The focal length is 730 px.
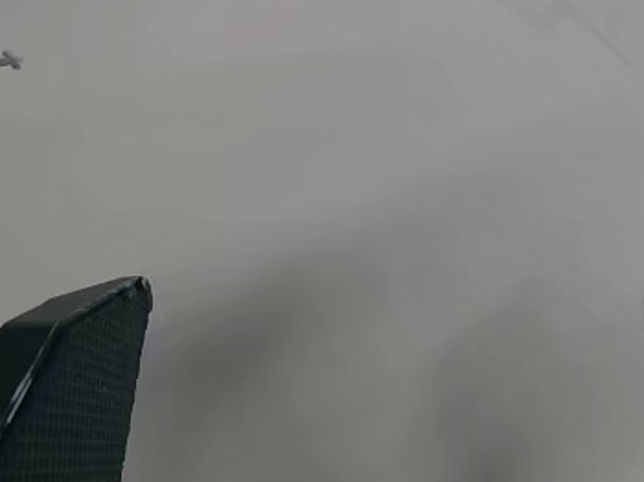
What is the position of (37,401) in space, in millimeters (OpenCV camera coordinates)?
(-26, 15, 67)

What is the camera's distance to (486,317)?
183 mm

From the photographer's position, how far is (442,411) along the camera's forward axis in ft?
0.54

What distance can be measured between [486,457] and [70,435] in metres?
0.11

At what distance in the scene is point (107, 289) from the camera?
0.303 ft

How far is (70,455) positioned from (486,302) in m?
0.13

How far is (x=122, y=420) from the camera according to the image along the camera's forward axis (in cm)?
9.2

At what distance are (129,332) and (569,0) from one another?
27.5cm

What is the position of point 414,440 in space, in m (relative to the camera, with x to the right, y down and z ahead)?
(0.021, 0.044, 0.159)

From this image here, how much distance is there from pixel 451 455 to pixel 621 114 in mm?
169

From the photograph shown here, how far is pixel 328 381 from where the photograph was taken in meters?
0.16

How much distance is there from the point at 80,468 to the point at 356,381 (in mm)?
95

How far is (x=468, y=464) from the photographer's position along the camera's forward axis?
0.518ft

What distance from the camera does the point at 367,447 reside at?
0.15 metres

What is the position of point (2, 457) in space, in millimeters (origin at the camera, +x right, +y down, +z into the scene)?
(-27, 18, 62)

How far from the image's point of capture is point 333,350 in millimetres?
168

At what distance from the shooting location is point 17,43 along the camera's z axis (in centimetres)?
20.2
